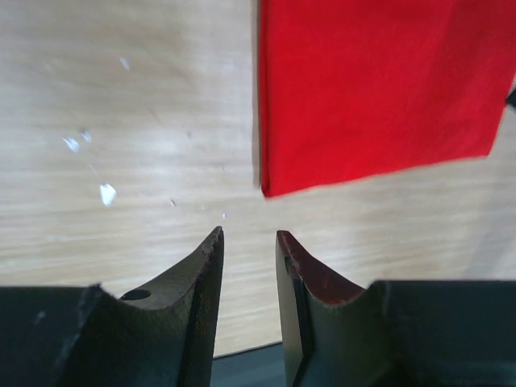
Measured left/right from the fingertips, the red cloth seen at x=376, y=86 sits 3.7 inches right.
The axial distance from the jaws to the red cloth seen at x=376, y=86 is 5.4 inches.
